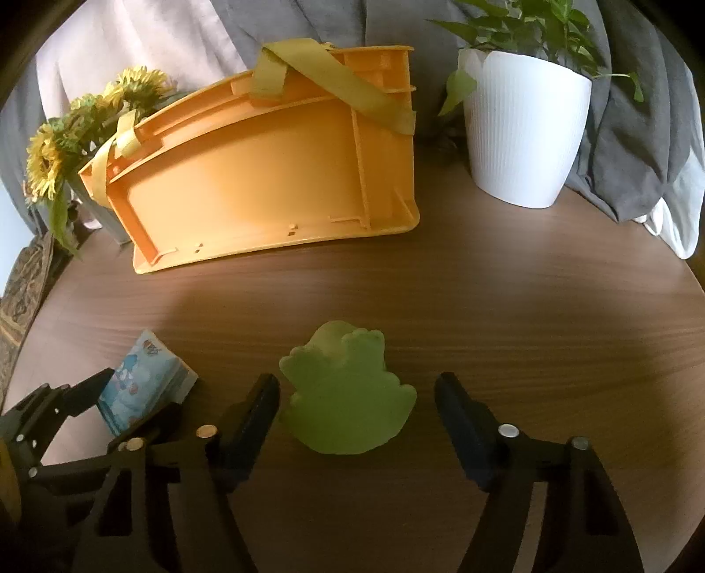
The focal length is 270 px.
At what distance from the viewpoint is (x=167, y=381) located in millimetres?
121

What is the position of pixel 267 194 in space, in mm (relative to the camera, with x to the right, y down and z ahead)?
(-66, -79, 180)

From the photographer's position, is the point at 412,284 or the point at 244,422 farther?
the point at 412,284

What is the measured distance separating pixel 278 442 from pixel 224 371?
2.25 inches

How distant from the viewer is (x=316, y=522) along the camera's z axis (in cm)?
9.1

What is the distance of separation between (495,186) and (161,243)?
0.337 meters

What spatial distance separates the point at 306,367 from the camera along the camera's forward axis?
102mm

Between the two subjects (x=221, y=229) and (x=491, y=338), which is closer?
(x=491, y=338)

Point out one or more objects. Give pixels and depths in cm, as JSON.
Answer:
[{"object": "white ribbed pot", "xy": [524, 128], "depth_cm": 16.2}, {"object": "green soft toy", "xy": [348, 396], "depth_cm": 10.1}]

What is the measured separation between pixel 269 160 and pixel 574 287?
0.786 ft

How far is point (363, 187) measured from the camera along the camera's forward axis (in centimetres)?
17.2

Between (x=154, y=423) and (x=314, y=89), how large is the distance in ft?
0.643

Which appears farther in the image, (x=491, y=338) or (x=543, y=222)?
(x=543, y=222)

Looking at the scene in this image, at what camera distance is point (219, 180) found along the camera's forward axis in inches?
6.50

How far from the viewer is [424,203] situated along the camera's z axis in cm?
23.8

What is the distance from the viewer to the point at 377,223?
0.638ft

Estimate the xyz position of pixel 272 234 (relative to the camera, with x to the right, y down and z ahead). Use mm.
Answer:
(-68, -55, 205)

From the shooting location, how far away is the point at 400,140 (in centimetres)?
16.0
